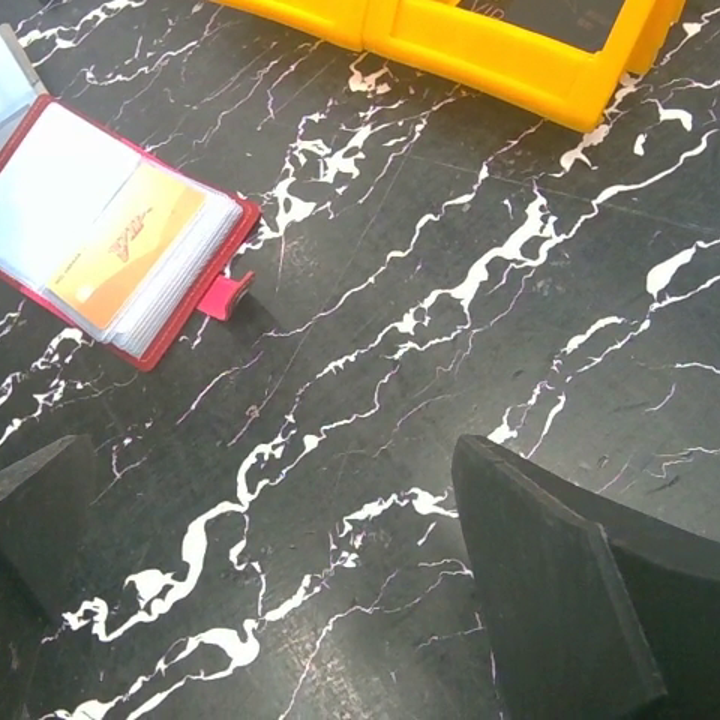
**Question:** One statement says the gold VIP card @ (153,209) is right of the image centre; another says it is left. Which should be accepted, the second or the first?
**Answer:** the second

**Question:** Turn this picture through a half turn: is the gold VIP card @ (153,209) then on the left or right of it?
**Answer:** right

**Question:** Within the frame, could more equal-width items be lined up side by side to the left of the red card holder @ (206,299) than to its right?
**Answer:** no

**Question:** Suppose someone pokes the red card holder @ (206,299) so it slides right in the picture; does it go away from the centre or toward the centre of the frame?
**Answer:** toward the centre

